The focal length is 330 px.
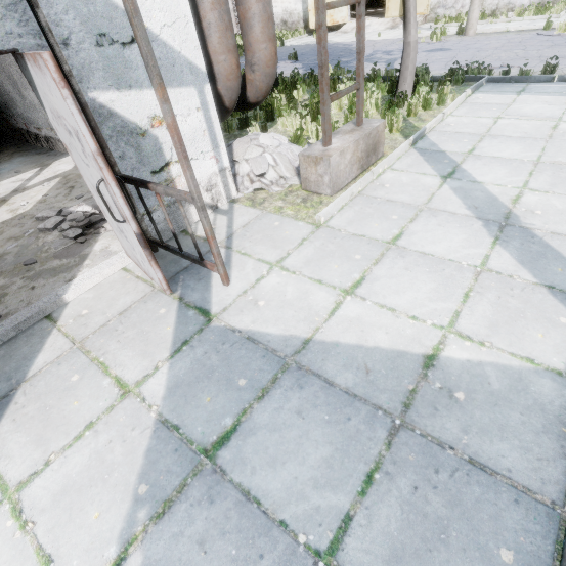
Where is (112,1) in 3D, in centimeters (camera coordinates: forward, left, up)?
(347, 170, 280)

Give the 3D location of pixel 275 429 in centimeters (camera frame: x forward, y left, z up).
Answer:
(240, 5, -110)

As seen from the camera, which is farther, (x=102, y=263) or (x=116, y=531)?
(x=102, y=263)

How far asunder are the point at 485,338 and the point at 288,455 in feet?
6.28

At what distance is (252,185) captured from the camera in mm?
5631

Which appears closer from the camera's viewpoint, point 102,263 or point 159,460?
point 159,460

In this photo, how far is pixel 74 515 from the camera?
2161mm

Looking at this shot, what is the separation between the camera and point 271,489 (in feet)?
6.86

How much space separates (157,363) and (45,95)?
2467 millimetres

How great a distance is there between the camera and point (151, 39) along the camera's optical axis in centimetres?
385

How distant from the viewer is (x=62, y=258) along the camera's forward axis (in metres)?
4.58

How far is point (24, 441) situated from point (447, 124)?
8212 mm

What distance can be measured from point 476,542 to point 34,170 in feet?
33.0

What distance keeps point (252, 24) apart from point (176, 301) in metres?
4.76

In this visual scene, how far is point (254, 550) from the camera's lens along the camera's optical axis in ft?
6.10

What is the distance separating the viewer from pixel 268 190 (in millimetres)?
5506

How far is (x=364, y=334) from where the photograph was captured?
296 centimetres

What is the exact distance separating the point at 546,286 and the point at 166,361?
3.69 m

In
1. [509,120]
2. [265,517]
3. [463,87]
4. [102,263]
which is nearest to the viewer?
[265,517]

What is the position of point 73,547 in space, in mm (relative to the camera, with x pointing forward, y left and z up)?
(2021, 1308, -1656)

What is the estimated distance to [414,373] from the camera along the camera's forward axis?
102 inches

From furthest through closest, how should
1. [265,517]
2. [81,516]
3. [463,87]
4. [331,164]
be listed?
[463,87] → [331,164] → [81,516] → [265,517]
